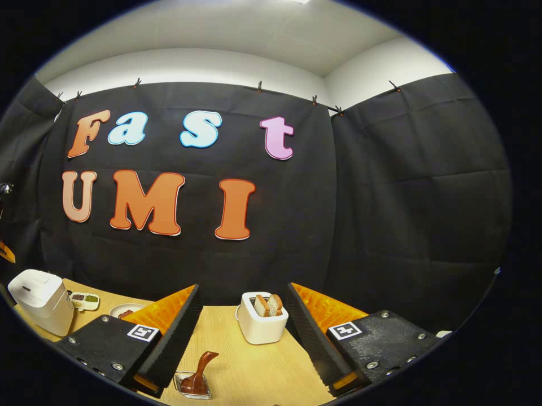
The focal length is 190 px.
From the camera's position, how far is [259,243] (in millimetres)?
836

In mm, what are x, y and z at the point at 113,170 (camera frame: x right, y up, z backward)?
(-716, 180, -586)

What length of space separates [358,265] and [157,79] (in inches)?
68.85

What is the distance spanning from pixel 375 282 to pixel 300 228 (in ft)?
1.616

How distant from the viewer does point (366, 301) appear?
0.620 metres

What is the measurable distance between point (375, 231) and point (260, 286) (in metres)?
0.632

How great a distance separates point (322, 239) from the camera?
955 mm

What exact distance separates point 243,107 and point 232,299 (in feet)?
3.775

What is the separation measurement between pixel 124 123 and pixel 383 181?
1.316m

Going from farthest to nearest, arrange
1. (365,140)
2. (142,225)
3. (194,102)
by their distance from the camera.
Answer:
(365,140) > (194,102) > (142,225)

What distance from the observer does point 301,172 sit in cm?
93.6

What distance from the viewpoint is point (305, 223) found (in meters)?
0.924

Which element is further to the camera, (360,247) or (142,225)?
(360,247)

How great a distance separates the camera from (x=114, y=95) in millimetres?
537

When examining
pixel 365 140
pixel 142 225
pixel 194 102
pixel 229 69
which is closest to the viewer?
pixel 142 225

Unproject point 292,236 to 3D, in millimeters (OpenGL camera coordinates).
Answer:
(113, -191, -895)

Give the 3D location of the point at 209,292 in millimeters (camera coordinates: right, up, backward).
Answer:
(-284, -500, -739)

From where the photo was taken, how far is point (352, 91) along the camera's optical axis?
1226 millimetres

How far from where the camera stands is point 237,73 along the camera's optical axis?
1.082 metres

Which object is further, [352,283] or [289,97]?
[289,97]

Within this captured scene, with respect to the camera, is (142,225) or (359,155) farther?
(359,155)

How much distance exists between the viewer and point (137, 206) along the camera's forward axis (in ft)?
2.081

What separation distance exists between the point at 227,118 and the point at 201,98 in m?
0.204
